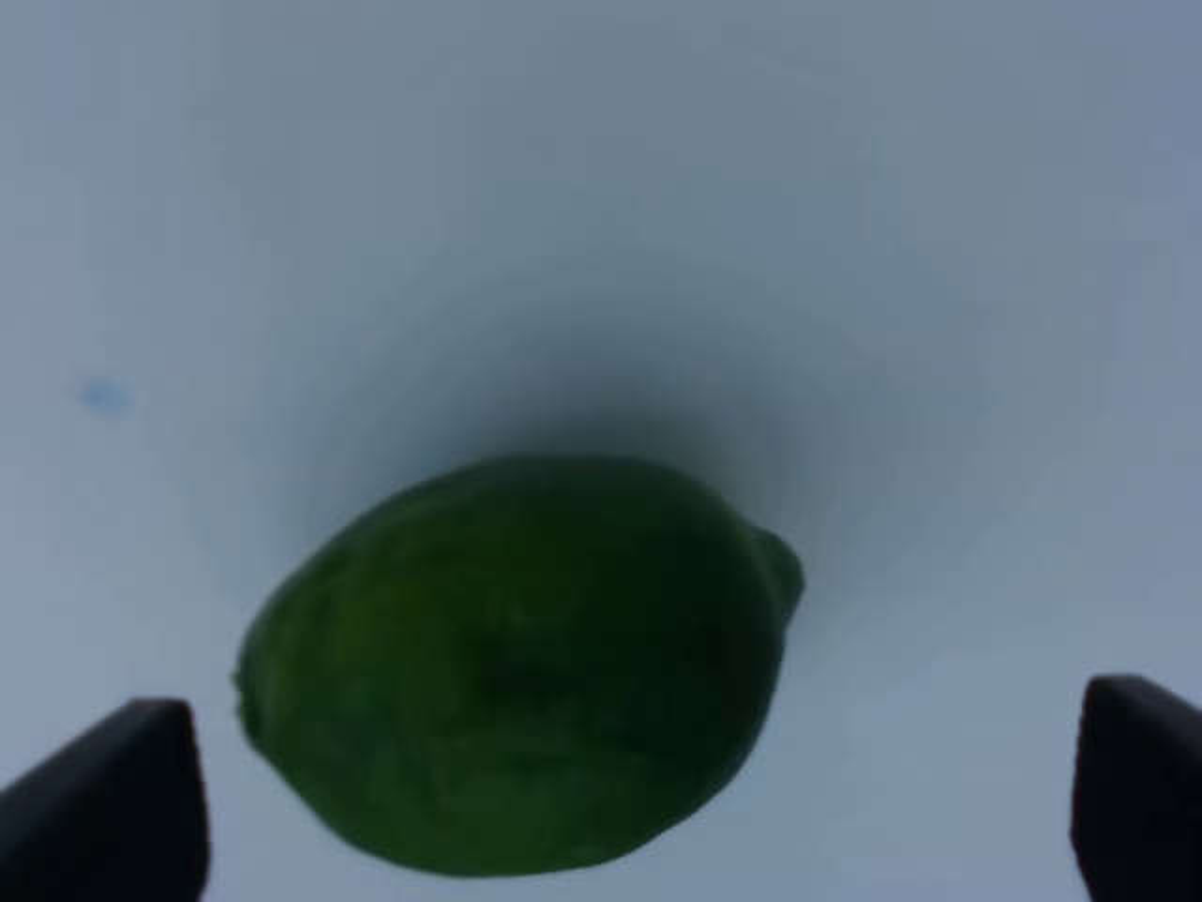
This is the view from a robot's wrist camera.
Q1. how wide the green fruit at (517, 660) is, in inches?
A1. roughly 3.2 in

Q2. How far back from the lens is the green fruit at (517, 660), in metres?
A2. roughly 0.160 m

